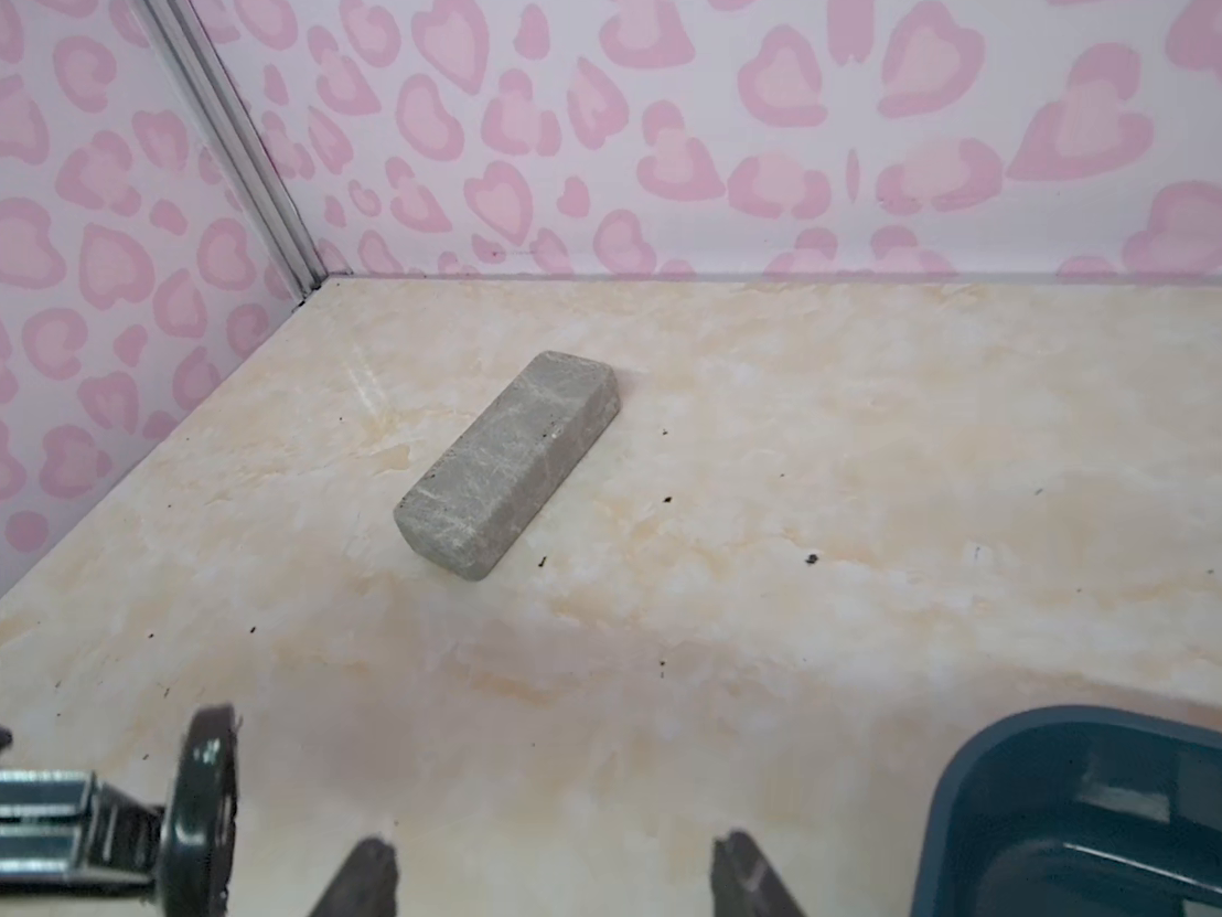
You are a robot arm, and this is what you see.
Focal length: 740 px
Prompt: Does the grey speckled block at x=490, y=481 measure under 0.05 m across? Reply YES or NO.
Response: NO.

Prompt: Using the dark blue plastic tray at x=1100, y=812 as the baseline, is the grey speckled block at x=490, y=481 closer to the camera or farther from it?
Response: Farther.

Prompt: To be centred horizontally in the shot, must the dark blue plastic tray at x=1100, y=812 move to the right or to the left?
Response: Left.

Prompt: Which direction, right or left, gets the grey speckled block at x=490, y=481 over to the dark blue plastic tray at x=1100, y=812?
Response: Right.

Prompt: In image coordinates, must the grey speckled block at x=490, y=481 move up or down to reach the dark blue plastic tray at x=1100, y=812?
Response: Down.

